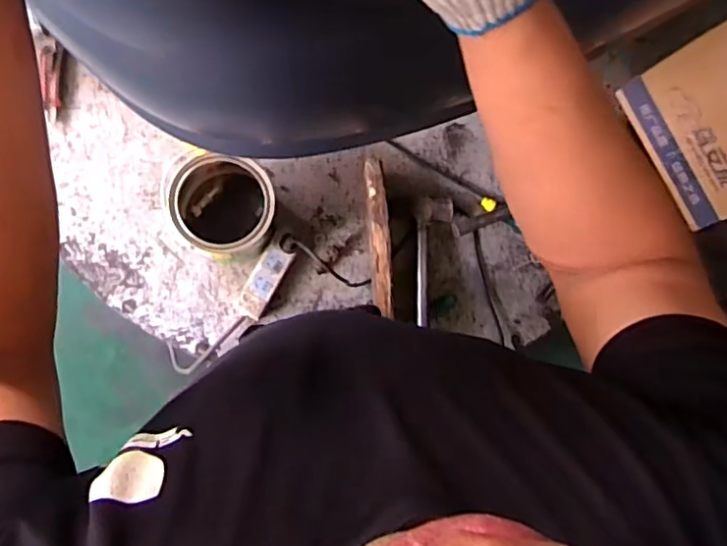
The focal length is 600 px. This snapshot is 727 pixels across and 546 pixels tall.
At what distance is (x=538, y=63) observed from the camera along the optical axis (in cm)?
33.6

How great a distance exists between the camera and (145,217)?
3.442 feet

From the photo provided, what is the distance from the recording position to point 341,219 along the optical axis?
109.0cm

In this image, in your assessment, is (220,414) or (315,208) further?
(315,208)

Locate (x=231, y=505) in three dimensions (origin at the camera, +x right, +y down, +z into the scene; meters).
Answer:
(-0.059, 0.104, 0.268)

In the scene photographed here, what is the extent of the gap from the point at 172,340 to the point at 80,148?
1.223 feet

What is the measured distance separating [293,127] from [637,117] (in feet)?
2.208

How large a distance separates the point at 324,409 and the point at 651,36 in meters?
1.163

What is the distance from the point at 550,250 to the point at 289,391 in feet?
0.703

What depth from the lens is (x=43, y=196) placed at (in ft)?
1.179

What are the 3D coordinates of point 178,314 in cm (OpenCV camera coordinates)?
(-32.3, 7.3, 104.5)

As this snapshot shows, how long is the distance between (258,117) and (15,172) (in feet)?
1.613

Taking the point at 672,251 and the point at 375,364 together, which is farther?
the point at 672,251

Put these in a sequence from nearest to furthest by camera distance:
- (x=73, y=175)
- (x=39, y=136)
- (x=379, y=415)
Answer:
(x=379, y=415)
(x=39, y=136)
(x=73, y=175)

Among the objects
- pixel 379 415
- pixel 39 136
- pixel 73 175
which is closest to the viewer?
pixel 379 415

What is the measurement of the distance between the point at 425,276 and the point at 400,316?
0.280ft

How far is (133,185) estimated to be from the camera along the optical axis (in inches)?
41.45

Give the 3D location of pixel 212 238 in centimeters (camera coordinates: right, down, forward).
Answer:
(-26.0, -6.0, 103.4)

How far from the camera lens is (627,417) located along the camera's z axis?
11.60 inches

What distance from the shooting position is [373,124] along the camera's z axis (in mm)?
901

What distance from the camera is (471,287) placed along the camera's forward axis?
1.111 m

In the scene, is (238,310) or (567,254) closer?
(567,254)

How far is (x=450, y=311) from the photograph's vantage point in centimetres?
109.3
